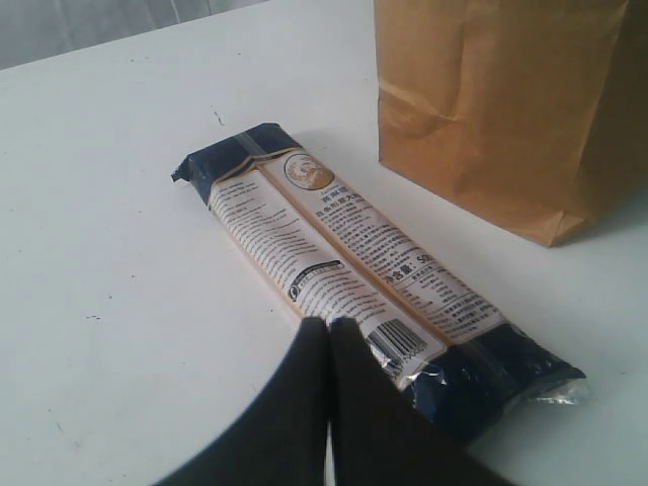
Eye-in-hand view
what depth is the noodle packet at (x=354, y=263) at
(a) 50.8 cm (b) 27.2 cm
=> b
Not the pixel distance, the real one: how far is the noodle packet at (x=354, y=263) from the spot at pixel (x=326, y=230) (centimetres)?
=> 3.2 cm
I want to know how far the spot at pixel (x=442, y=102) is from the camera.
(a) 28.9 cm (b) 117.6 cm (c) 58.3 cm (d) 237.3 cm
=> a
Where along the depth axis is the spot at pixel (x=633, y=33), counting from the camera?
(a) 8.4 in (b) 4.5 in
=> a
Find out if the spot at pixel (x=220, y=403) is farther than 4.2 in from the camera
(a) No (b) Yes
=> b
